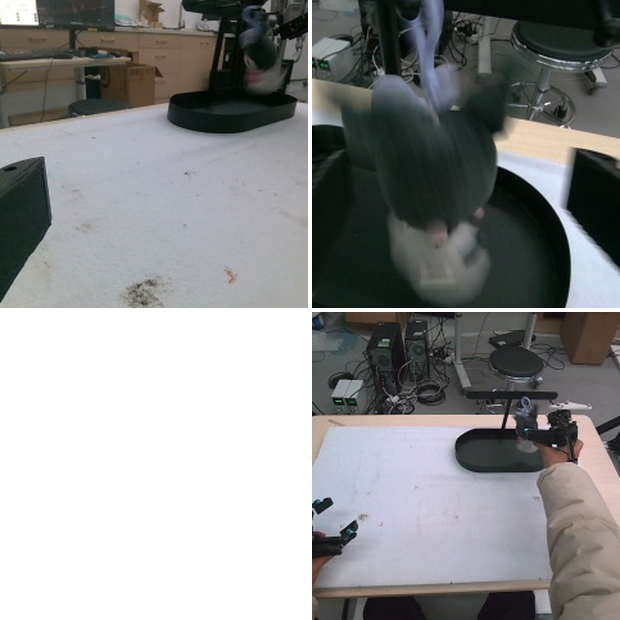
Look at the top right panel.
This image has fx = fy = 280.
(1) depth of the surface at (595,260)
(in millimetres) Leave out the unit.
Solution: 240
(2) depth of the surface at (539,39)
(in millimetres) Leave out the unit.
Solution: 913
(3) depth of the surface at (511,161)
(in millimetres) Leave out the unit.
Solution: 304
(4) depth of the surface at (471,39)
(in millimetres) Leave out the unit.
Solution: 1804
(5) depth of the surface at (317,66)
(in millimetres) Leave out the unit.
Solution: 1345
